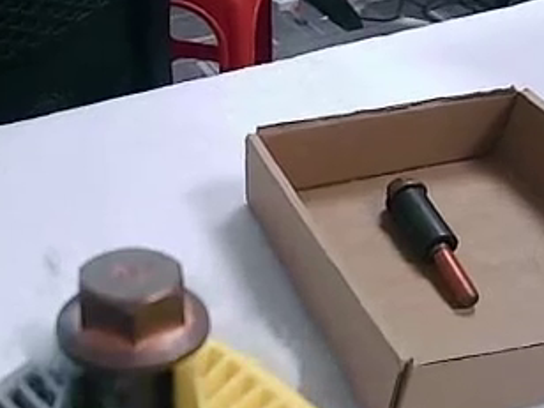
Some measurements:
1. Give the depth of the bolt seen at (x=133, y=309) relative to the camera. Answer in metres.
0.109m
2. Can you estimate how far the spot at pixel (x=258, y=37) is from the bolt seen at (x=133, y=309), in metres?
1.603m
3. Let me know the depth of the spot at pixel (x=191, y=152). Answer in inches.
17.8in
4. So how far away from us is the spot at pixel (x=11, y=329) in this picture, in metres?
0.341m
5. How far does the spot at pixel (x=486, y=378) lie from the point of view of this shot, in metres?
0.300m
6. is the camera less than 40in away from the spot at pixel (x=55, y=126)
yes
